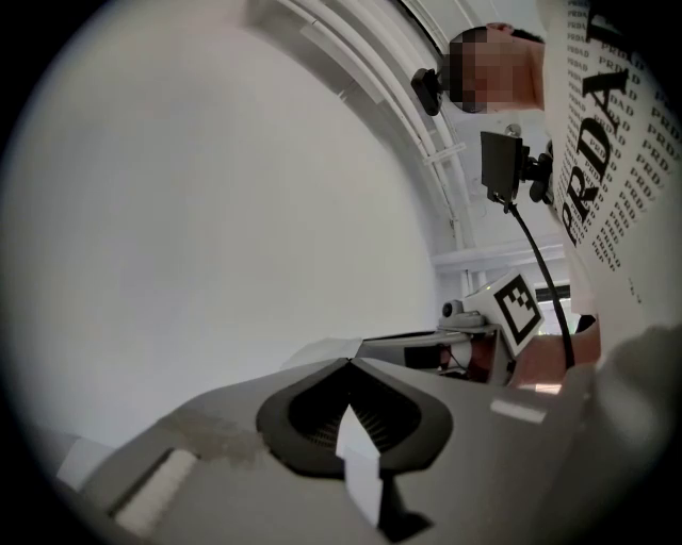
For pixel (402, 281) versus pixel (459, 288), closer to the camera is pixel (402, 281).
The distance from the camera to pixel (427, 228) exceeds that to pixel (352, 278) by 1.05m.
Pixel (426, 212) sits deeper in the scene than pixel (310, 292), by 1.30m.
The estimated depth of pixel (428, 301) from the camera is 1.49m.
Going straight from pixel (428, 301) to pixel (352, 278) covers 1.16m.
